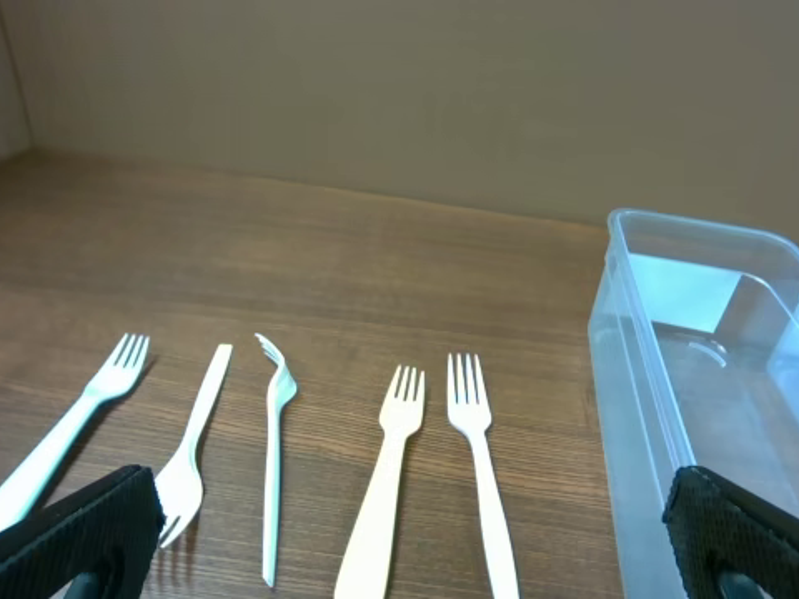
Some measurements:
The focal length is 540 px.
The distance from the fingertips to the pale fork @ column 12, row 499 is twenty-six centimetres.
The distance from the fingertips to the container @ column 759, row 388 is thirty-nine centimetres.
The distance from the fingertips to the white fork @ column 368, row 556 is nineteen centimetres.
